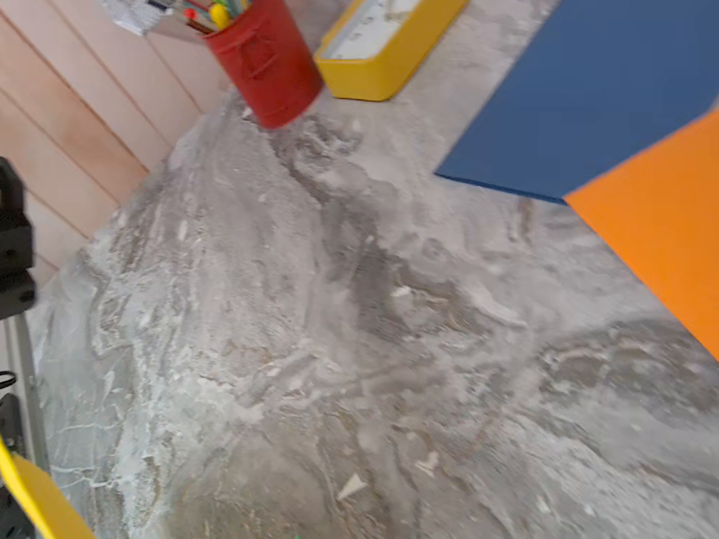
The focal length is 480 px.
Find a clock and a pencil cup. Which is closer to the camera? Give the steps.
Clock: pixel (382, 38), depth: about 44.9 cm
Pencil cup: pixel (263, 56), depth: about 49.7 cm
Compare the depths: 44.9 < 49.7
Closer: clock
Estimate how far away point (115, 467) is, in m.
0.418
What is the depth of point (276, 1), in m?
0.484
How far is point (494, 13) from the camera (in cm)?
44.9
